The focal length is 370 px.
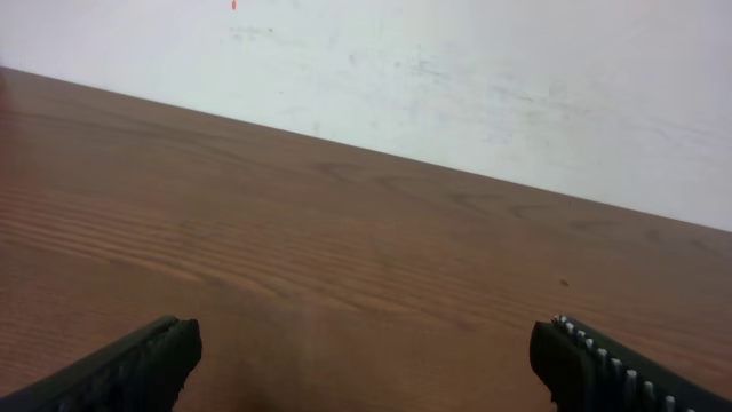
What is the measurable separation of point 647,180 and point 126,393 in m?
0.775

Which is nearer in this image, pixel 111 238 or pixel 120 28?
pixel 111 238

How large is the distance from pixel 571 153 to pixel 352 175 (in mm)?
371

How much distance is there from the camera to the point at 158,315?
0.270 meters

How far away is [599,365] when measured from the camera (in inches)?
2.78

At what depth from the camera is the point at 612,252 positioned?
1.696 feet

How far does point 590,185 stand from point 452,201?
290 mm

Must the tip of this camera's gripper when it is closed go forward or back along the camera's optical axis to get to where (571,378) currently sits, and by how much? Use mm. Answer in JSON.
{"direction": "back", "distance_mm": 17}

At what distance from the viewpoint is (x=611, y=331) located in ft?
1.229

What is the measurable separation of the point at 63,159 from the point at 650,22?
30.17 inches

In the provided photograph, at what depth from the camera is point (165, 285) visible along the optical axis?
0.964ft

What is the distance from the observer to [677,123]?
23.01 inches

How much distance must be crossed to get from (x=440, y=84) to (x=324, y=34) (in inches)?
7.36

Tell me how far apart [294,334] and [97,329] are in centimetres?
13.3

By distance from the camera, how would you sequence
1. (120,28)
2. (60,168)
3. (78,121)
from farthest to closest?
(120,28), (78,121), (60,168)

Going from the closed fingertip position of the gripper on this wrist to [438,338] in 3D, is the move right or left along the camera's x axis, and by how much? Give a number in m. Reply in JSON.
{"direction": "right", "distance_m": 0.060}

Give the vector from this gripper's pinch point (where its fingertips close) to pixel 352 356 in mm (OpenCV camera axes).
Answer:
(-11, 79, 185)

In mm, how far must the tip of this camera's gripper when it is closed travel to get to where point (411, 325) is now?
238

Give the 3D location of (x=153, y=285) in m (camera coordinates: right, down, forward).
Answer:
(-0.170, 0.062, 0.291)

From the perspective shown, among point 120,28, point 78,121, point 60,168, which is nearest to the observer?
point 60,168

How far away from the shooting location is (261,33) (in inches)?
21.17

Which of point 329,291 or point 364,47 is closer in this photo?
point 329,291

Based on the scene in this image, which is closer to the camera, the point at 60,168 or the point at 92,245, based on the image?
the point at 92,245

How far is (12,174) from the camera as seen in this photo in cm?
36.0

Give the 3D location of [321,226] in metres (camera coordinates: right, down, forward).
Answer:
(-0.051, 0.021, 0.409)

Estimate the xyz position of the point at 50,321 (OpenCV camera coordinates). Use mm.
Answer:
(-214, 77, 247)

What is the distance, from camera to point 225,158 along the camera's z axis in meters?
0.483
